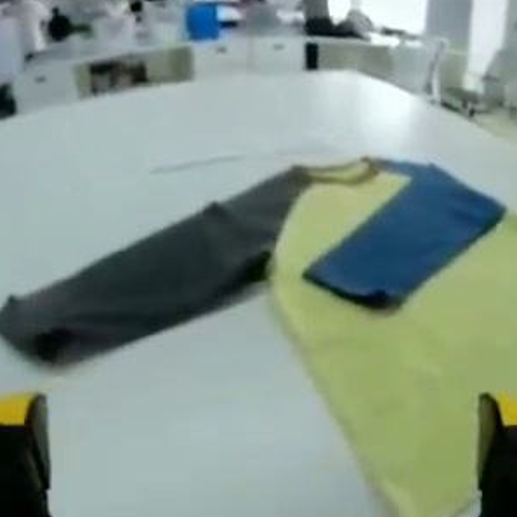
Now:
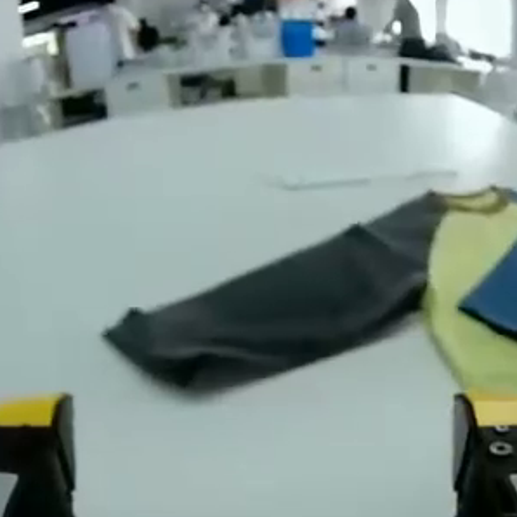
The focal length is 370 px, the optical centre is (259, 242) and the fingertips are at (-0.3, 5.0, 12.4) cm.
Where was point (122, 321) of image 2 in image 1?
[2, 308]
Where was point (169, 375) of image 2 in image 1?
[35, 352]
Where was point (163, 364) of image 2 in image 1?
[28, 342]
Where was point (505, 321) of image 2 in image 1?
[350, 287]
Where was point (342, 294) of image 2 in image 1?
[187, 268]
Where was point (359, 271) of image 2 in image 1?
[208, 246]
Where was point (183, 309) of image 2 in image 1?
[49, 292]
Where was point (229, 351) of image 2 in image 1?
[81, 326]
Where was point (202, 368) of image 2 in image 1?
[63, 344]
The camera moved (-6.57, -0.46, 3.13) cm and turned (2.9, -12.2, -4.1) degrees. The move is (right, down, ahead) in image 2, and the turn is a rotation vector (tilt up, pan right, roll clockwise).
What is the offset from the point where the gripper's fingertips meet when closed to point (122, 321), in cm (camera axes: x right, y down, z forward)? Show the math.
Match in image 1: (2, 308)
Lens distortion: too large to triangulate
Estimated depth ≈ 28.7 cm
Right of the camera ≈ -11.4 cm
Down from the camera ≈ 6.6 cm
From the fingertips = (right, down, depth) − fingertips = (-11.4, 6.6, 28.7) − (-0.3, 5.0, 12.4) = (-11.1, 1.6, 16.3) cm
Between the fingers? no
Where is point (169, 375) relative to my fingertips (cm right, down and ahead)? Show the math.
Match in image 1: (35, 352)
Lens distortion: too large to triangulate
Estimated depth ≈ 23.7 cm
Right of the camera ≈ -6.2 cm
Down from the camera ≈ 9.1 cm
From the fingertips = (right, down, depth) − fingertips = (-6.2, 9.1, 23.7) − (-0.3, 5.0, 12.4) = (-5.9, 4.1, 11.3) cm
Between the fingers? no
